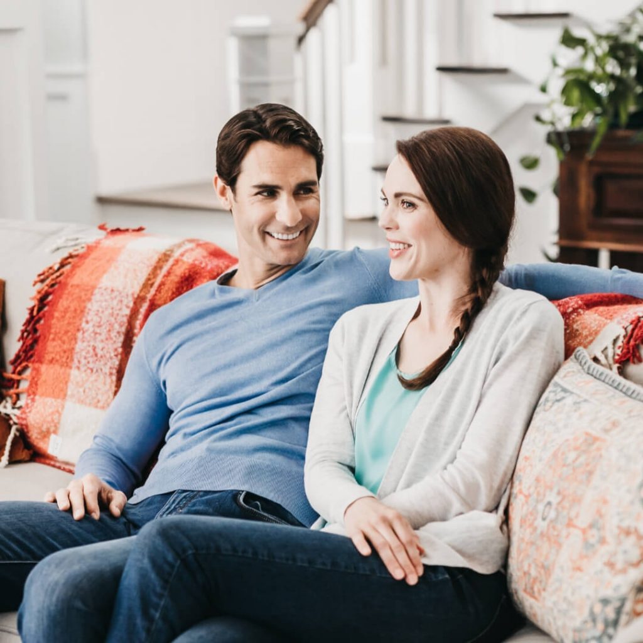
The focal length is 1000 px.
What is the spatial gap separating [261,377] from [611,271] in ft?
2.03

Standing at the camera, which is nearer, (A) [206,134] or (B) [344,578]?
(B) [344,578]

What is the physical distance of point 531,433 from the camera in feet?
4.49

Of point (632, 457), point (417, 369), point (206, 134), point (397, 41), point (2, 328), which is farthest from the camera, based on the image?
point (206, 134)

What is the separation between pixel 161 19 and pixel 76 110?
0.94 meters

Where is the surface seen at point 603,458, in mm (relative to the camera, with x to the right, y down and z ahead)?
(349, 169, 1242)

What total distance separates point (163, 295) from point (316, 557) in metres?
0.94

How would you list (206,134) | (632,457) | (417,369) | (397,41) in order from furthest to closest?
(206,134) > (397,41) > (417,369) > (632,457)

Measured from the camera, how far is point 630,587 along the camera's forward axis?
1140 millimetres

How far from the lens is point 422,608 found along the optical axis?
1274 millimetres

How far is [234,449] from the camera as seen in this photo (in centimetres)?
168

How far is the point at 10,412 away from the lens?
2.21 metres

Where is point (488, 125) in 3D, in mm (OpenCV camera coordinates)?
(580, -682, 3482)

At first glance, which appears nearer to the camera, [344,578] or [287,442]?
[344,578]

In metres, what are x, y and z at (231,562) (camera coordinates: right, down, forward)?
(-0.12, 0.31, 1.29)

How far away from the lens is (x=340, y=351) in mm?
1610

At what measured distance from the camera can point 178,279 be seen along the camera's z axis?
2.10 m

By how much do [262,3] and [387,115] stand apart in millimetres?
2150

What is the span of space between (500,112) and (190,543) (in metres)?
2.50

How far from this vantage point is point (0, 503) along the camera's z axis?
163 cm

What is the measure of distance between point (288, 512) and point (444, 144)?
0.62 meters

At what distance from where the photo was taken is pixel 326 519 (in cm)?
150
